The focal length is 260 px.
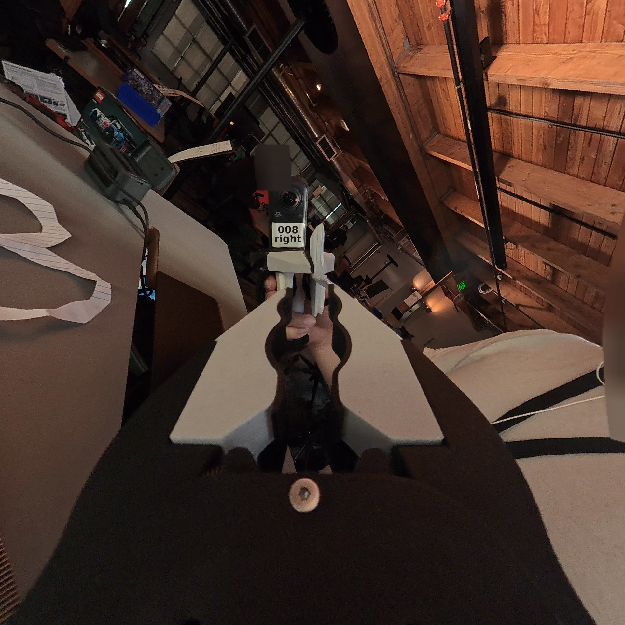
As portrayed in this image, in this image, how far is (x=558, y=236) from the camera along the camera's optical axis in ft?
11.741

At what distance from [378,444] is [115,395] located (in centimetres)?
21.7

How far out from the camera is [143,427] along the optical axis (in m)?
0.066

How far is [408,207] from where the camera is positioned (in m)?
4.948

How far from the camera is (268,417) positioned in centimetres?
7.0

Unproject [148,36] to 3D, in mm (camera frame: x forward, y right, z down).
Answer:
(4434, -2766, -4671)

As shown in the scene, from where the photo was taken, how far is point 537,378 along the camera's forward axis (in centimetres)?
31.6

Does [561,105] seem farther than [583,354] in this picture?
Yes

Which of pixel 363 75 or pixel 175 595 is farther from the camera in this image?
pixel 363 75

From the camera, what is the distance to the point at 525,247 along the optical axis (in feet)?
12.766

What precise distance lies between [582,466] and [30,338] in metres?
0.455

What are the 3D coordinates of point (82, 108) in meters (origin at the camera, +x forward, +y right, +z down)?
(2.069, -1.815, -1.612)

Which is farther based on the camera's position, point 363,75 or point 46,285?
point 363,75

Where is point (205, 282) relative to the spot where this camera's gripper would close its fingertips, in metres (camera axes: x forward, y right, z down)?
(0.273, -0.173, -0.034)

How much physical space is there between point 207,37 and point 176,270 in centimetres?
676.7

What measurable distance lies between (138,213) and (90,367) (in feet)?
1.041

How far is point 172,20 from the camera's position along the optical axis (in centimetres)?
451.3

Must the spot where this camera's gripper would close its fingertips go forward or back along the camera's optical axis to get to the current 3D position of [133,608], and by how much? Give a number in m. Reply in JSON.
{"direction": "back", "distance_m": 0.115}

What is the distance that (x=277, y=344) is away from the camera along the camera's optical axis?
3.91 inches

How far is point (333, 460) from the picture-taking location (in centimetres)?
30.1

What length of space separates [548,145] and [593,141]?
1.436ft

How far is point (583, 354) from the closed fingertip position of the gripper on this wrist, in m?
0.377

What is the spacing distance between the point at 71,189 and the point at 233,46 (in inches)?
249.13

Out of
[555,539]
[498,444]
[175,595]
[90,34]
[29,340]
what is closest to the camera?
[175,595]

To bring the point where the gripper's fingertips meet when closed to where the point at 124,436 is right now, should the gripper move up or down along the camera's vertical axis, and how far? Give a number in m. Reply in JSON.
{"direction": "down", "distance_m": 0.045}

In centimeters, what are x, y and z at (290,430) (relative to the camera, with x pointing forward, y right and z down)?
(148.8, -12.7, 67.2)

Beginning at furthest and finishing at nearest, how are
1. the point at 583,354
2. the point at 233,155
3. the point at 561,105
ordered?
the point at 233,155 → the point at 561,105 → the point at 583,354
